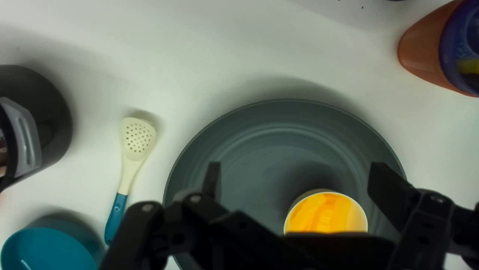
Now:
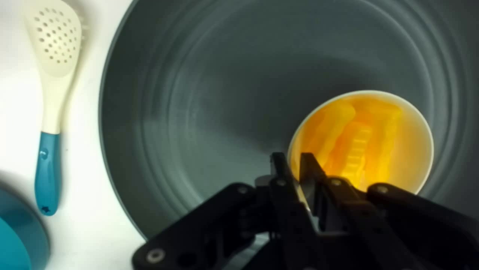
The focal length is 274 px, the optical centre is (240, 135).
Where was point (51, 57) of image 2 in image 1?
[130, 148]
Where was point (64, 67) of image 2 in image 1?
[139, 155]
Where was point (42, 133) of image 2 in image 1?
[117, 194]
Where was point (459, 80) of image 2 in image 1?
hidden
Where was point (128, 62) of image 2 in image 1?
[184, 163]
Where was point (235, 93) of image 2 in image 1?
[245, 178]
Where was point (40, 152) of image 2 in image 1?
[114, 205]
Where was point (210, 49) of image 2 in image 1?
[232, 153]
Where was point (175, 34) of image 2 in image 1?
[213, 146]
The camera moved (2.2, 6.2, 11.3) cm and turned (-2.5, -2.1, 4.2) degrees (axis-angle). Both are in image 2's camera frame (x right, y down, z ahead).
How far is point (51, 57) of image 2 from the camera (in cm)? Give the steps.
Same point in image 1: (130, 148)
Lens distortion: small
Corrected for the turn = (130, 148) rotated by (2.5, 2.1, -4.2) degrees = (142, 143)
Shift in x = 142 - 51 = 91 px
Pixels from centre = 142 - 240 = -98 px
Depth = (focal length · move right - pixels from centre · move ahead) / shift = (274 · 2.2 - (-98) · 11.3) / 91 = (602.8 - (-1107.4)) / 91 = 1710.2 / 91 = 18.8 cm
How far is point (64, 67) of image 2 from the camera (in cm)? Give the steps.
Same point in image 1: (139, 155)
Lens distortion: small
Corrected for the turn = (139, 155) rotated by (2.5, 2.1, -4.2) degrees = (152, 150)
Shift in x = 152 - 64 = 88 px
Pixels from centre = 152 - 240 = -88 px
Depth = (focal length · move right - pixels from centre · move ahead) / shift = (274 · 2.2 - (-88) · 11.3) / 88 = (602.8 - (-994.4)) / 88 = 1597.2 / 88 = 18.2 cm
